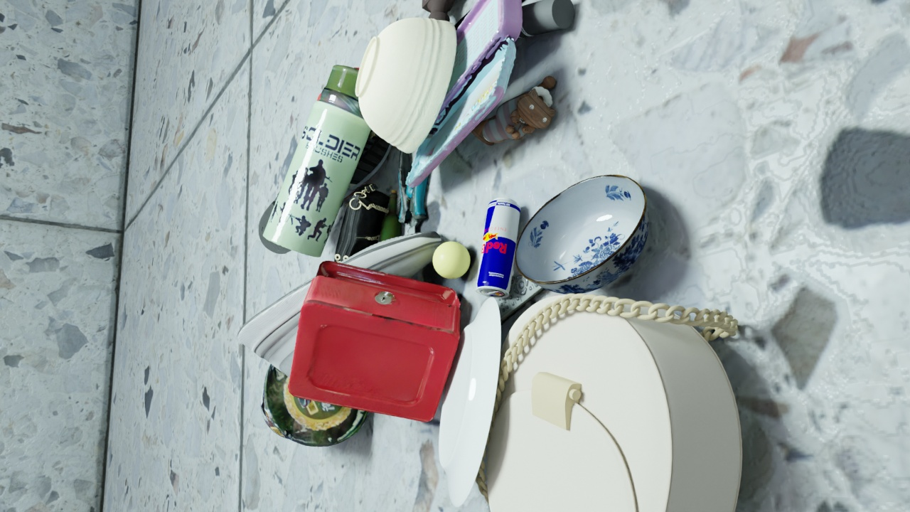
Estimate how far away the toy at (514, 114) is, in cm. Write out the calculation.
Edge pixels: (473, 134), (556, 81)
True size ≈ 9.6 cm
Size in pixels = sqrt((556 - 473)^2 + (134 - 81)^2) = 98 px
Focal length ≈ 650 px
Distance from the camera = focal length * true size / size in pixels = 650 * 9.6 / 98 = 63.7 cm
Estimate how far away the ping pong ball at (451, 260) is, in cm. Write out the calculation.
Edge pixels: (431, 260), (471, 260)
True size ≈ 4.2 cm
Size in pixels = 471 - 431 = 40 px
Distance from the camera = focal length * true size / size in pixels = 650 * 4.2 / 40 = 68.2 cm
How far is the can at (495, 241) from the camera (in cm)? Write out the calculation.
Edge pixels: (505, 198), (492, 296)
True size ≈ 9.5 cm
Size in pixels = sqrt((505 - 492)^2 + (296 - 198)^2) = 99 px
Distance from the camera = focal length * true size / size in pixels = 650 * 9.5 / 99 = 62.4 cm
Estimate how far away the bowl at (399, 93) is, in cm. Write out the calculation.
Edge pixels: (445, 20), (398, 150)
True size ≈ 15.2 cm
Size in pixels = sqrt((445 - 398)^2 + (150 - 20)^2) = 138 px
Distance from the camera = focal length * true size / size in pixels = 650 * 15.2 / 138 = 71.6 cm
